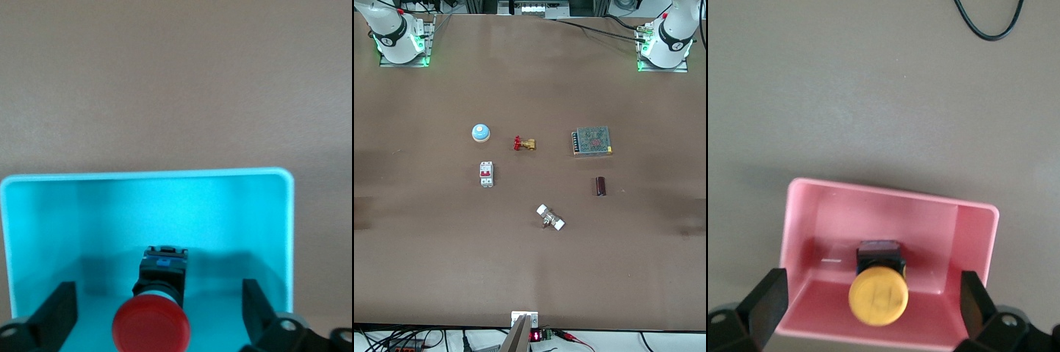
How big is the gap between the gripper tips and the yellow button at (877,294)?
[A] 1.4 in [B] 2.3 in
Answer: [A] 1.4 in
